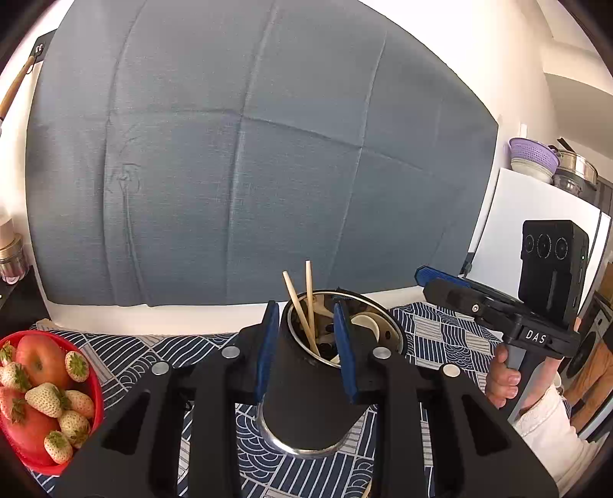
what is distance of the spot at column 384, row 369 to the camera approx. 7.2 centimeters
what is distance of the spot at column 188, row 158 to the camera approx. 27.1 centimeters
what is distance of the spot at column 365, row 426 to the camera approx. 23.0 centimeters
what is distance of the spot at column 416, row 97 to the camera approx. 37.1 centimeters
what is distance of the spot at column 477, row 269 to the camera approx. 73.0 centimeters
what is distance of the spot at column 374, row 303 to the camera approx. 21.7 centimeters
